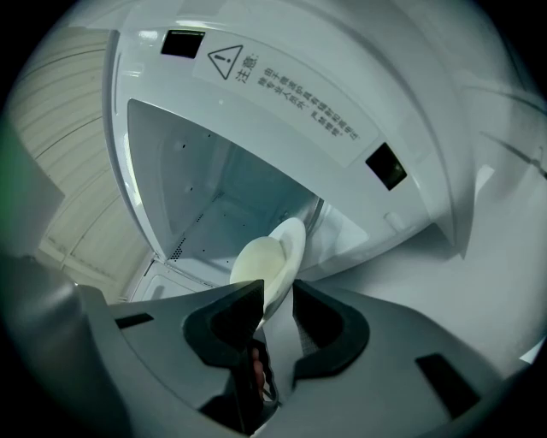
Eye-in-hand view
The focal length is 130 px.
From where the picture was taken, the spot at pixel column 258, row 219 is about four hundred thirty-five millimetres away.
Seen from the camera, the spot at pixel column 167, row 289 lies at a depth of two hundred four millimetres.
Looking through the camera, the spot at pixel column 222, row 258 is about three hundred two millimetres away.
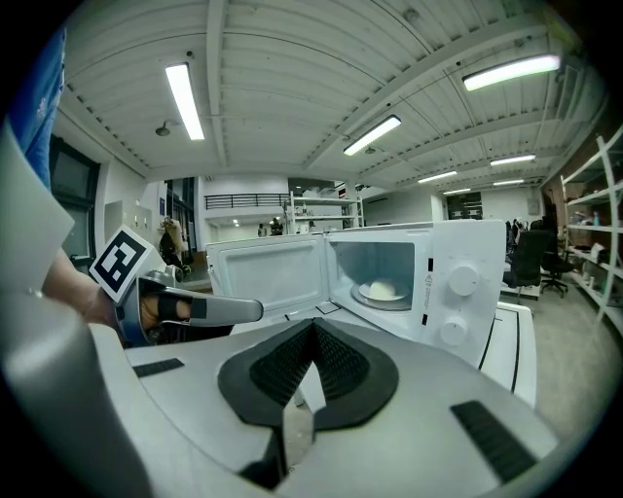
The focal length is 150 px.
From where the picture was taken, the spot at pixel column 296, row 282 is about four hundred sixty millimetres away.
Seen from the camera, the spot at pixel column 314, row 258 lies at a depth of four hundred seventy-two millimetres.
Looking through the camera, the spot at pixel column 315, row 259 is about four hundred seventy-three millimetres away.
